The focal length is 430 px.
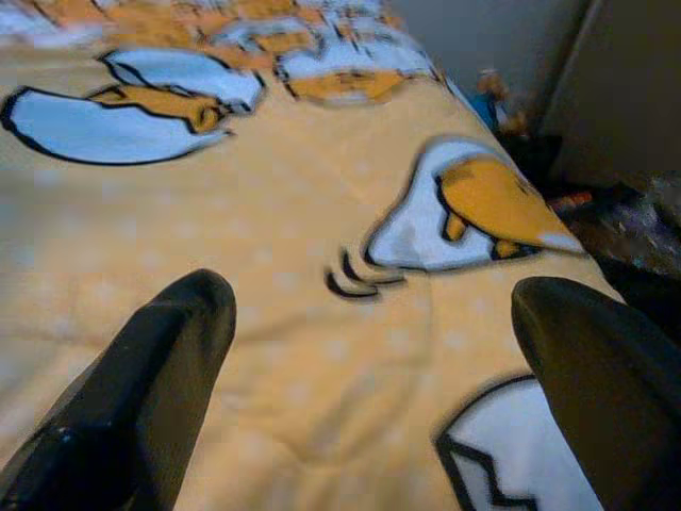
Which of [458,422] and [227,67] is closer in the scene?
[458,422]

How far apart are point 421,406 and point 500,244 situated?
5.08 inches

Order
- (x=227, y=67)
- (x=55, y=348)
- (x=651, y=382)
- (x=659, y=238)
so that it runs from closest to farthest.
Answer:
(x=651, y=382) < (x=55, y=348) < (x=227, y=67) < (x=659, y=238)

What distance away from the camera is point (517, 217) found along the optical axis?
30.4 cm

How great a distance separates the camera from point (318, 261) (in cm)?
25.3

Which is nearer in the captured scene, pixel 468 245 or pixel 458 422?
pixel 458 422

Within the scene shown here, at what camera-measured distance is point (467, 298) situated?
245 mm

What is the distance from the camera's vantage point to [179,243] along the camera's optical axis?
23.8 cm

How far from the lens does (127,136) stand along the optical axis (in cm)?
29.8

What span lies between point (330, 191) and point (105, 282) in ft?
0.507

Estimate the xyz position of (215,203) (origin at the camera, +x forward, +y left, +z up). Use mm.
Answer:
(269, 77, 30)

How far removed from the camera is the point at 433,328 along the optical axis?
229mm

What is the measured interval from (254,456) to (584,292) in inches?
5.63

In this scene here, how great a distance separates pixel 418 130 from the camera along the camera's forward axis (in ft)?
1.238

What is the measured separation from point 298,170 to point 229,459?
202mm

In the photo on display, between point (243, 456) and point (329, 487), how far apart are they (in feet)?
0.121

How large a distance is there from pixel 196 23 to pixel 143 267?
0.422 meters

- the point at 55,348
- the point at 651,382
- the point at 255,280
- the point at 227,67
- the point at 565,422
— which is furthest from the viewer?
the point at 227,67

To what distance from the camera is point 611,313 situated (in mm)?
77

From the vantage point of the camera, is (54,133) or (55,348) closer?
(55,348)

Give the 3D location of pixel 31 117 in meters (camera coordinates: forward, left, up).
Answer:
(0.286, 0.203, 0.090)

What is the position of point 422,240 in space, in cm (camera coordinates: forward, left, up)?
(27.7, -5.4, 0.8)

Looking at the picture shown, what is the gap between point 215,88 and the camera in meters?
0.380
